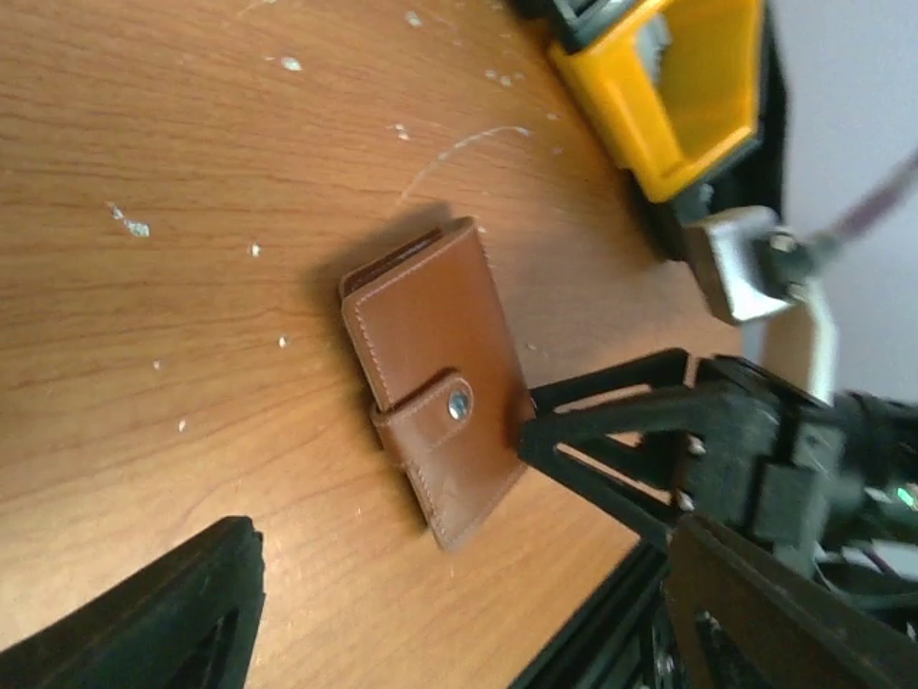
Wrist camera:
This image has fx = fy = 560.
**Someone wants to drag the yellow bin at (667, 129) to the thin curved scratch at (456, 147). Do they drag it right or left in the picture?**
Left

**Against the yellow bin at (667, 129) as a reference, what is the depth of the card holder at (422, 312) relative to the camera? Answer farther or closer.**
Closer

**To place the card holder at (422, 312) at the yellow bin at (667, 129), which direction across the image would it travel, left or right?**
Right

**With respect to the picture, does the yellow bin at (667, 129) head down or up to reach the card holder at (422, 312)?**
Down

**If the robot picked up the card holder at (422, 312), which way would it have to carry it in the image to reach the thin curved scratch, down or up?**
Up

